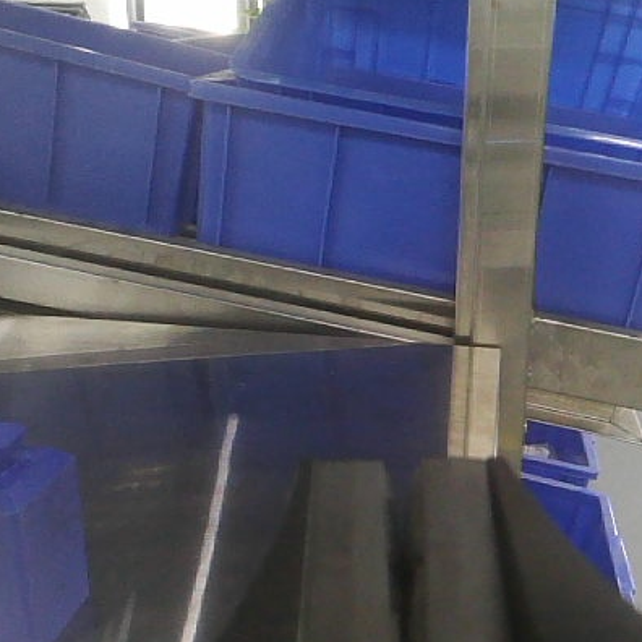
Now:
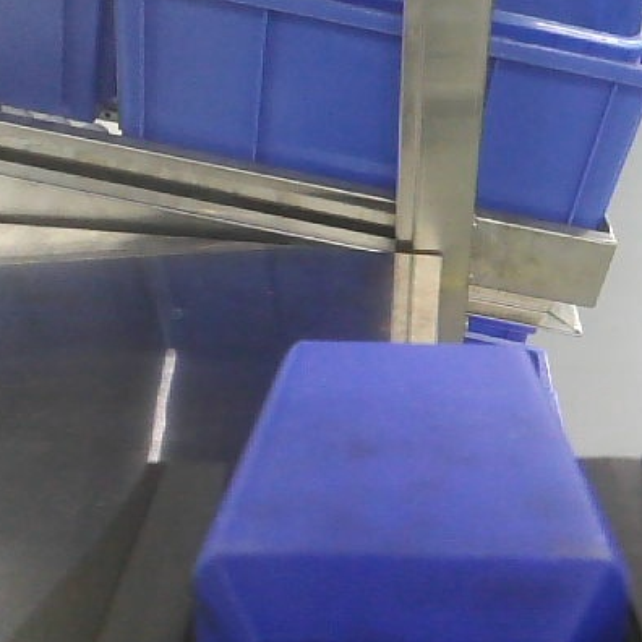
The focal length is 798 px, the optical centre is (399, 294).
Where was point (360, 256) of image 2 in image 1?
[419, 348]
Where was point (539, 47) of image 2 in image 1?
[591, 155]
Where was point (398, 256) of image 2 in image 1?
[456, 348]
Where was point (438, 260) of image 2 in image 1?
[497, 352]
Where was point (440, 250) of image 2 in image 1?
[498, 344]
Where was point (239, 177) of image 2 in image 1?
[305, 279]
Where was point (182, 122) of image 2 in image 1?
[255, 230]
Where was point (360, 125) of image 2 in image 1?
[421, 231]
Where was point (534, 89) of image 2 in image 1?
[587, 195]
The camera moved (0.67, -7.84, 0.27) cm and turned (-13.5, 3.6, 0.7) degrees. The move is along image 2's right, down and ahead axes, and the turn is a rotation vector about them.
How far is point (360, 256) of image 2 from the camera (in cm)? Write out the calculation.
Match in image 1: (419, 348)
Lens distortion: small
Without the rotation = (419, 348) rotated by (13.5, -3.6, -0.7) degrees = (368, 159)
Parallax in y = 159 - 256 = -97 px
Pixels from centre = 159 - 294 = -135 px
Depth = (focal length * move down - pixels from centre * move ahead) / parallax = (798 * (-7.84) - (-135) * 0.27) / (-97) = (-6256.32 - (-36.45)) / (-97) = -6219.87 / (-97) = 64.1 cm
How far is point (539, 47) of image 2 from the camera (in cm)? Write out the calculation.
Match in image 1: (591, 155)
Lens distortion: small
Without the rotation = (591, 155) rotated by (13.5, -3.6, -0.7) degrees = (547, -50)
Parallax in y = -50 - 47 = -97 px
Pixels from centre = -50 - 294 = -344 px
Depth = (focal length * move down - pixels from centre * move ahead) / parallax = (798 * (-7.84) - (-344) * 0.27) / (-97) = (-6256.32 - (-92.88)) / (-97) = -6163.44 / (-97) = 63.5 cm
